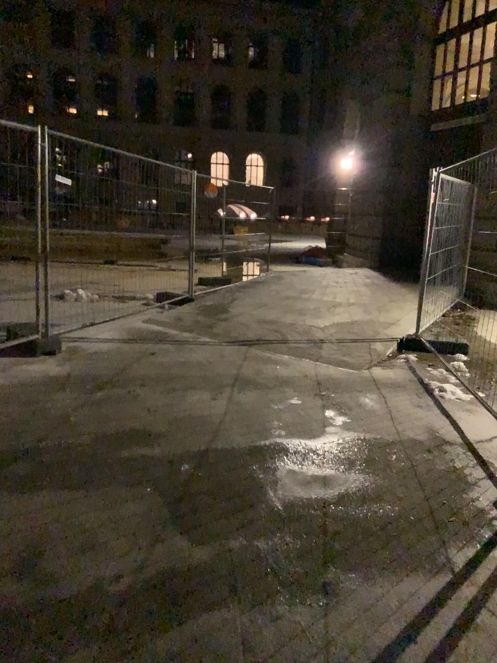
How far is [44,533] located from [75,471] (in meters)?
0.58

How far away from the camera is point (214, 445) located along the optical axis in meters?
3.25

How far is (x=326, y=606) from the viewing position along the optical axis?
77.6 inches

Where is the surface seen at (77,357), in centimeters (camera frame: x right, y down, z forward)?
(-150, 29, 486)

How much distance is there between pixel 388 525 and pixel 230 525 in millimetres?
725

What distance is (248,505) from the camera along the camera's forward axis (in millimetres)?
2619

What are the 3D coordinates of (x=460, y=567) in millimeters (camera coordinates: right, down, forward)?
(867, 987, 2238)

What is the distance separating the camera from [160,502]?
2.59 metres

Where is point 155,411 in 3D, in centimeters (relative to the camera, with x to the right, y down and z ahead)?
(-62, 59, 373)

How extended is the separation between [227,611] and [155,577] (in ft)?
1.05

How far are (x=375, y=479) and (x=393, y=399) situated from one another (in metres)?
1.47

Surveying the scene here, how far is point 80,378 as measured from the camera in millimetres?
4328

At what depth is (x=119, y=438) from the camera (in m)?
3.29

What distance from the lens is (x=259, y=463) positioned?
3.06m

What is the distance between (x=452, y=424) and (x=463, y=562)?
5.61 ft

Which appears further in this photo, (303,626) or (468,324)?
(468,324)

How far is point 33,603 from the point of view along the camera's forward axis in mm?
1896

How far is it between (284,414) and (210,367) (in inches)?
46.3

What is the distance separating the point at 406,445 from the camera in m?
3.45
